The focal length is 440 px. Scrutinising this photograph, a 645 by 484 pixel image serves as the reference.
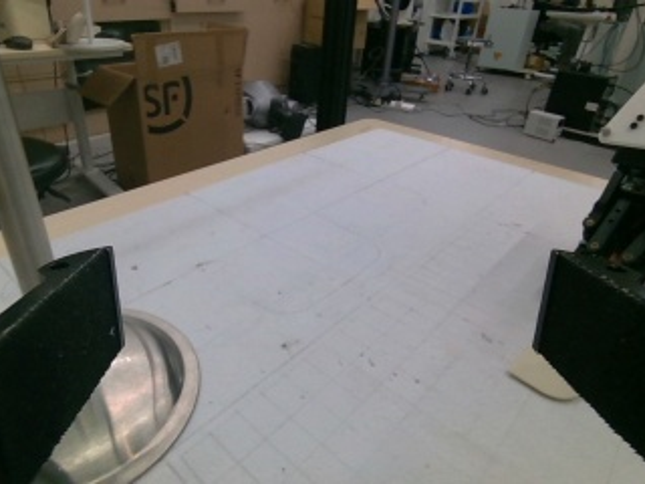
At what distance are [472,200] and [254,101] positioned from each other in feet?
7.37

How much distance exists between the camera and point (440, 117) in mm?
3330

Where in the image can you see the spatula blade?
(541, 374)

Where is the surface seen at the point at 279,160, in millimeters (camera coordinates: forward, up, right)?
(610, 115, -62)

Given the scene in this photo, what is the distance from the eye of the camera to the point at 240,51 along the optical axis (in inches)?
71.00

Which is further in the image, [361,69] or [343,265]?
[361,69]

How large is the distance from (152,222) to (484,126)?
3.19m

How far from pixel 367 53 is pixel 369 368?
12.485 ft

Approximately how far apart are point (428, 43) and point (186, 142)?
139.06 inches

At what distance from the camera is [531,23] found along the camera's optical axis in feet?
13.01

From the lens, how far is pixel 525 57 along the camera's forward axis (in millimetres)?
4123

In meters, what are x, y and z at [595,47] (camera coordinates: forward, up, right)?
(3.104, 1.316, 1.836)

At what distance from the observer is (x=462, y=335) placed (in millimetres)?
327

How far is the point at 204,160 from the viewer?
1.86 m

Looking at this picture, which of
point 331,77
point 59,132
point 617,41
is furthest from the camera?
point 617,41

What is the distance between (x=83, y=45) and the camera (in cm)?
134.1

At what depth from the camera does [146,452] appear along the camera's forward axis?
0.714ft
